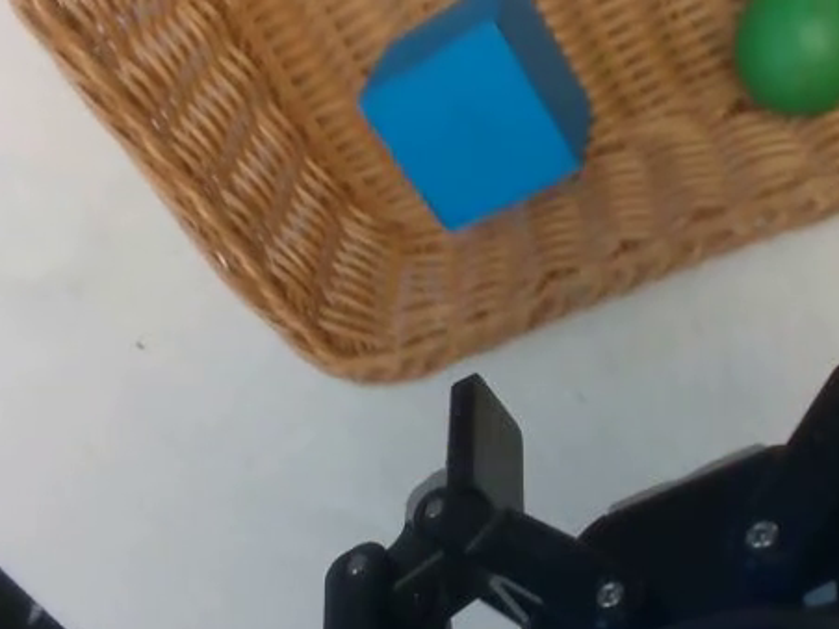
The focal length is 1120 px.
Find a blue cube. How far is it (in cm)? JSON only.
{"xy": [477, 112], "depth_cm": 33.1}
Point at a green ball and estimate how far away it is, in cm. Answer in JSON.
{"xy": [806, 49], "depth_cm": 32.1}
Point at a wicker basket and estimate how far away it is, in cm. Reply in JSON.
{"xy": [271, 203], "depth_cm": 39.0}
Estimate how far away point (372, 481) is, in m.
0.513
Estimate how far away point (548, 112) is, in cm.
33.0
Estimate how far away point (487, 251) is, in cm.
40.1
